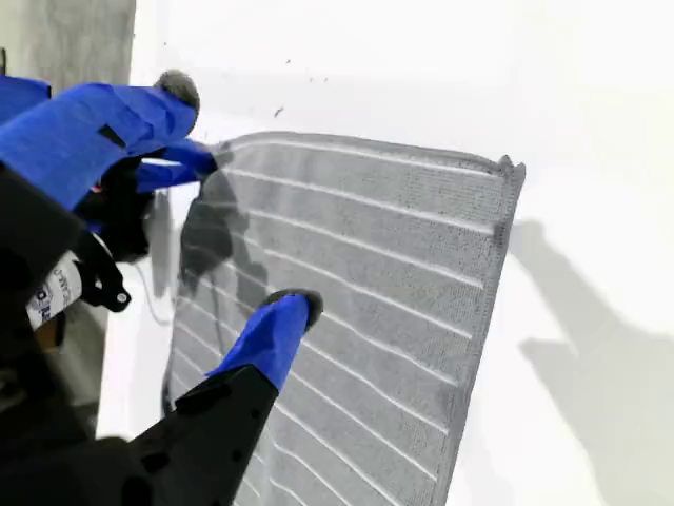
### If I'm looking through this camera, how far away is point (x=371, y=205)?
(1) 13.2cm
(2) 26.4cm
(2)

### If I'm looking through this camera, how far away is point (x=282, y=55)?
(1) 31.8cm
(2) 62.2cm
(1)

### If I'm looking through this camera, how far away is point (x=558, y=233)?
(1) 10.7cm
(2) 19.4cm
(2)

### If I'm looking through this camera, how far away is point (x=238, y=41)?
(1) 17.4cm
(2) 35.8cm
(2)

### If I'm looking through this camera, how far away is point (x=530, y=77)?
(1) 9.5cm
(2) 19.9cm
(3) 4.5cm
(2)

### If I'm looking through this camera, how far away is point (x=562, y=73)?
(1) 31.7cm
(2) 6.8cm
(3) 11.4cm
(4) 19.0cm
(4)

